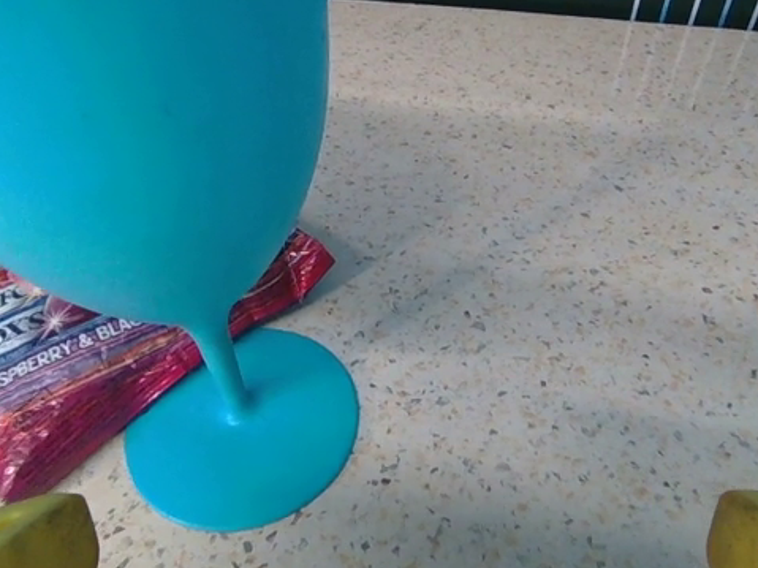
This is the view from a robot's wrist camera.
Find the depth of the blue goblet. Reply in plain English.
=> Close to 75 mm.
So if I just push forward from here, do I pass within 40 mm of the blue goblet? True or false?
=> false
